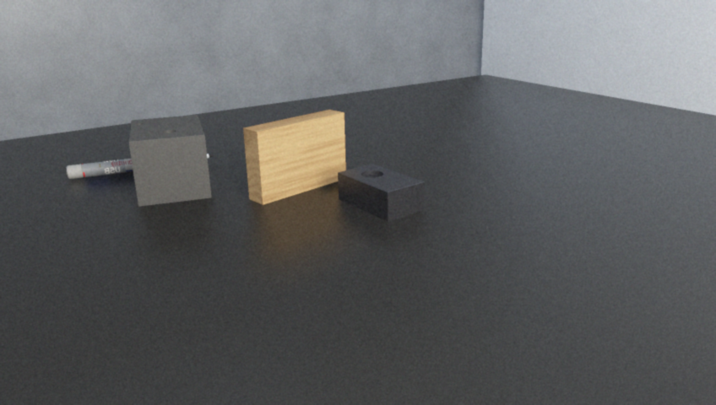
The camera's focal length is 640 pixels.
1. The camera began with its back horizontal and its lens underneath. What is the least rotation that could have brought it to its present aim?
approximately 70°
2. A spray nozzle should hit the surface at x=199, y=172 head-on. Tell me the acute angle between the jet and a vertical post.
approximately 90°
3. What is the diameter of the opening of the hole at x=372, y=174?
approximately 2 cm
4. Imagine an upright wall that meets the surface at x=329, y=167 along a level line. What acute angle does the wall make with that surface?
approximately 0°
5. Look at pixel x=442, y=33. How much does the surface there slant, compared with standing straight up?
approximately 0°
